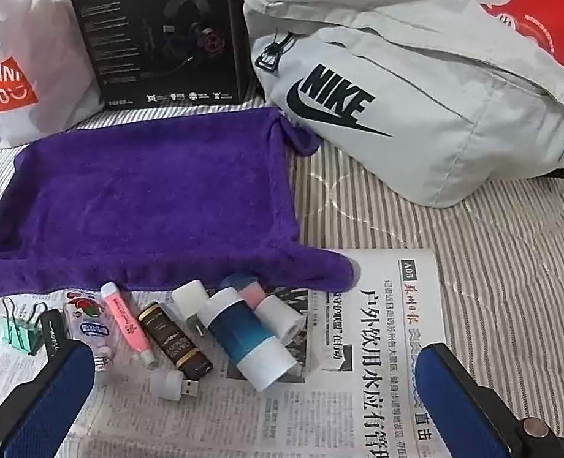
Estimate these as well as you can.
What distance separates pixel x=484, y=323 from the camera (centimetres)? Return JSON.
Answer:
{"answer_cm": 29.1}
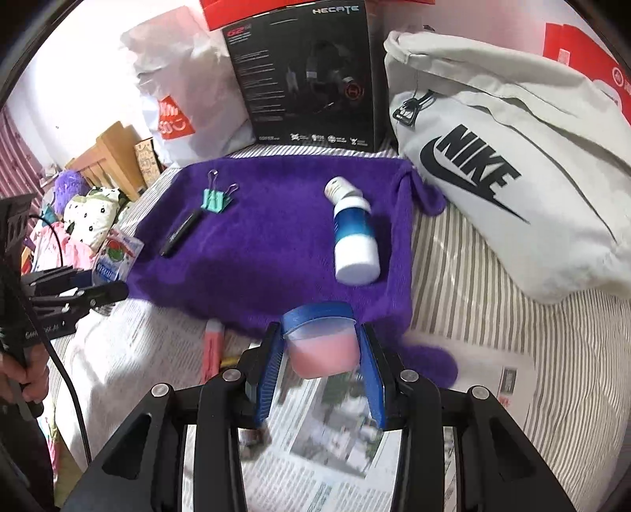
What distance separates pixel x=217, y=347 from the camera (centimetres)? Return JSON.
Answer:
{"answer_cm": 18.7}
